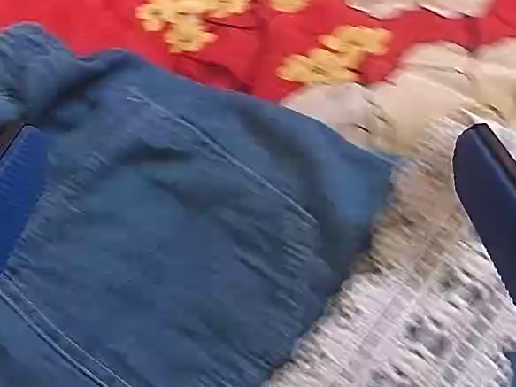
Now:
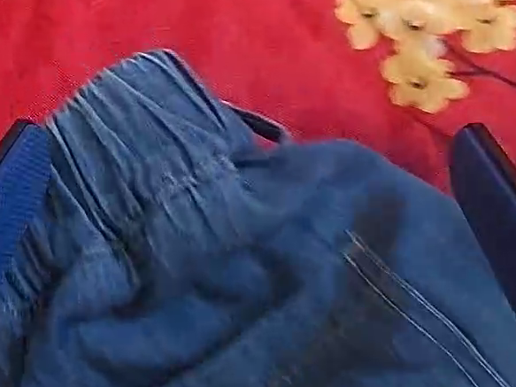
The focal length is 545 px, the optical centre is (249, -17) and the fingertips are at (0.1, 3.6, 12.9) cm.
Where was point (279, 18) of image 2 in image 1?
[107, 24]
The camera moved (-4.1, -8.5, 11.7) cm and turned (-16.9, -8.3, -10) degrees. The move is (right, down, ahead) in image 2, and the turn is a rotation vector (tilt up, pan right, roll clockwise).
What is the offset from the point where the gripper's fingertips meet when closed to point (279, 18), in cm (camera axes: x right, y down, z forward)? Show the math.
Match in image 1: (107, 24)
Lens distortion: small
Corrected for the turn = (107, 24) rotated by (16.9, 8.3, 10) degrees = (195, -156)
Shift in y = -156 - 18 = -174 px
Pixels from centre = -156 - (-17) = -139 px
Depth = (focal length × move down - pixels from centre × move ahead) / shift = (545 × (-8.5) - (-139) × 11.7) / (-174) = (-4632.5 - (-1626.3)) / (-174) = -3006.2 / (-174) = 17.3 cm
Right of the camera = (x - centre x) × depth / focal length = (279 - 249) × 17.3 / 545 = 1.0 cm
Down from the camera = (y - centre y) × depth / focal length = (18 - (-17)) × 17.3 / 545 = 1.1 cm
From the fingertips = (right, down, depth) - fingertips = (1.0, 1.1, 17.3) - (0.1, 3.6, 12.9) = (0.9, -2.5, 4.4) cm
Between the fingers? no
